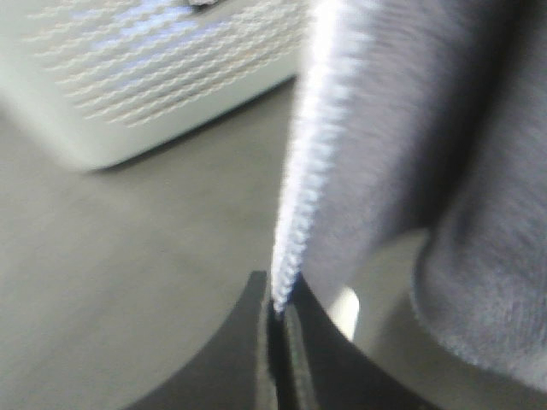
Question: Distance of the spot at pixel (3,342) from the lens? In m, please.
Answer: 0.252 m

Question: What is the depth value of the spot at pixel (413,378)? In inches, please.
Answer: 7.7 in

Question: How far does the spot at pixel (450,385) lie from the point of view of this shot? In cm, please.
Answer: 19.0 cm

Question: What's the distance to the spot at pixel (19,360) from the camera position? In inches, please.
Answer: 9.5 in

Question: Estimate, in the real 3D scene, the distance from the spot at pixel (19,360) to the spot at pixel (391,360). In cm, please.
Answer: 20.2 cm

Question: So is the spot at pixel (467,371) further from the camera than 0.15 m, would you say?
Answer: yes

